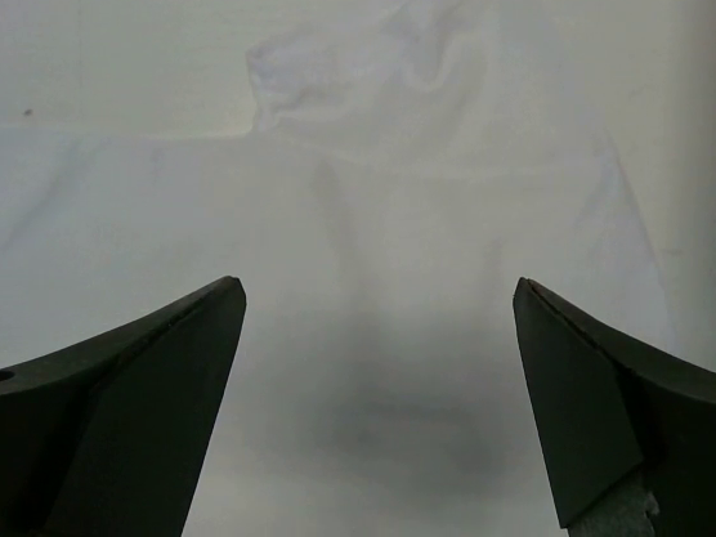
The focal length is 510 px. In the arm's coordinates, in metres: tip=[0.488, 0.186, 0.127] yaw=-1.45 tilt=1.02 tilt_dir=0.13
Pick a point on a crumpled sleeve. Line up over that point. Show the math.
Crumpled sleeve: pixel (412, 61)
Spot straight below the gripper: (392, 296)
Error right in the image ≈ 0.010 m
Error up in the image ≈ 0.126 m
Image right, in the arm's axes = (cos(yaw), sin(yaw)) = (cos(-1.45), sin(-1.45)) = (0.121, -0.993)
Image up, in the arm's axes = (-sin(yaw), cos(yaw)) = (0.993, 0.121)
Move = error right * image right + error up * image up = 0.010 * (0.121, -0.993) + 0.126 * (0.993, 0.121) = (0.126, 0.005) m
Target = tip + move = (0.488, 0.186) + (0.126, 0.005) = (0.614, 0.191) m
Distance to move = sqrt(0.126^2 + 0.005^2) = 0.126 m
Lined up to begin with (within 0.02 m)? 0.126 >= 0.02, so no
